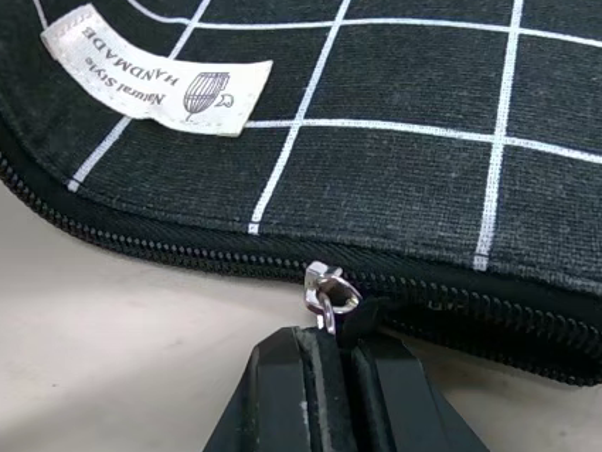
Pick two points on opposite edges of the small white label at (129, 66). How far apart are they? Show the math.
Actual span ~ 5.0 cm
Edge pixels: (42, 39), (254, 106)
Span in the image = sqrt((254 - 42)**2 + (106 - 39)**2) = 222 px
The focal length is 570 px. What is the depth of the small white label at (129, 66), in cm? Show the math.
Distance from the camera = focal length * actual span / span in the image = 570 * 5.0 / 222 = 12.8 cm
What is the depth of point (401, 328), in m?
0.10
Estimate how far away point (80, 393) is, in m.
0.10
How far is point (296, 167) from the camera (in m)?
0.10
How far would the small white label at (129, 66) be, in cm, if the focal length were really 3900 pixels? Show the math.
Distance from the camera = focal length * actual span / span in the image = 3900 * 5.0 / 222 = 87.8 cm
